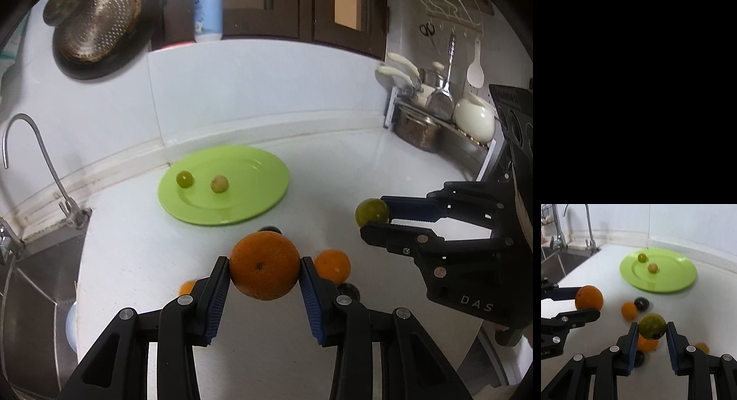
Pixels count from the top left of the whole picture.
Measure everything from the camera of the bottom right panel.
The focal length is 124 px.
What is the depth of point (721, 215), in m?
0.299
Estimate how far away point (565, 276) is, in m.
0.346
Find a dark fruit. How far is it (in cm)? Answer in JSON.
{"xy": [642, 303], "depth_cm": 23.9}
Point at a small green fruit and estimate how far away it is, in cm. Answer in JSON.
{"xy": [652, 326], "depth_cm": 11.0}
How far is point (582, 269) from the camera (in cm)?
36.1
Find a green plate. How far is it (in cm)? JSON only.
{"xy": [676, 282], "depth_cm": 30.6}
